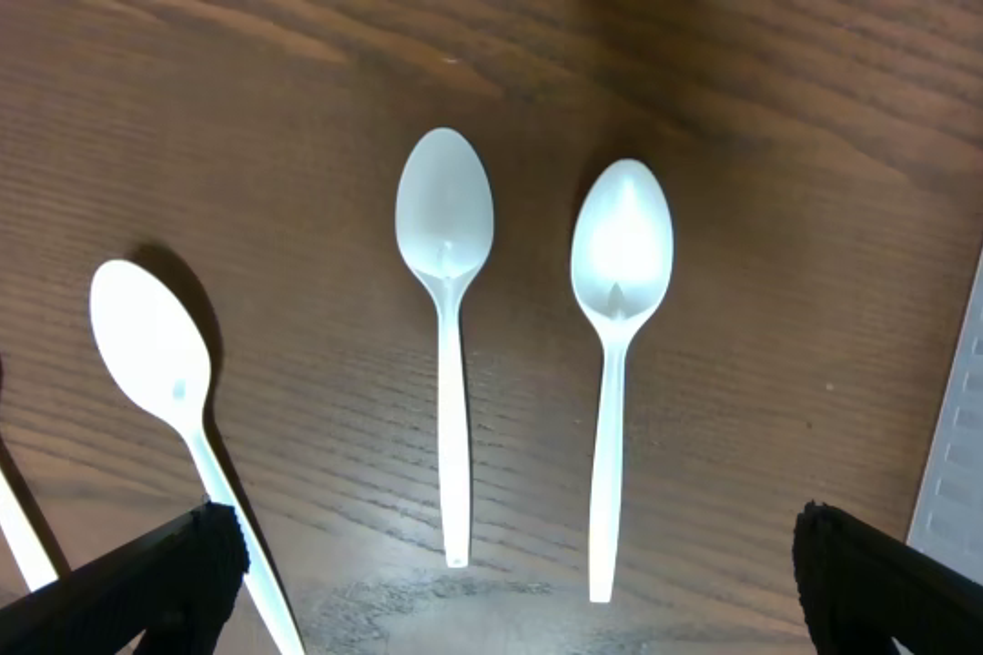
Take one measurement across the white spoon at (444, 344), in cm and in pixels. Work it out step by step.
Actual span ~ 16.5 cm
Edge pixels: (444, 128), (444, 550)
Span in pixels = 550 - 128 = 422 px
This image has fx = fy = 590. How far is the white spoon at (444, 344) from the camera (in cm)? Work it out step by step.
Distance = focal length * actual span / span in pixels = 590 * 16.5 / 422 = 23.1 cm
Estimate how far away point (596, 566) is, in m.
0.233
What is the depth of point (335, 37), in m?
0.229
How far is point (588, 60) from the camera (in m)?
0.229
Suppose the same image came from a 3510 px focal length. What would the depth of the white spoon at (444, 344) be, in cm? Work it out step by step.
Distance = focal length * actual span / span in pixels = 3510 * 16.5 / 422 = 137.2 cm
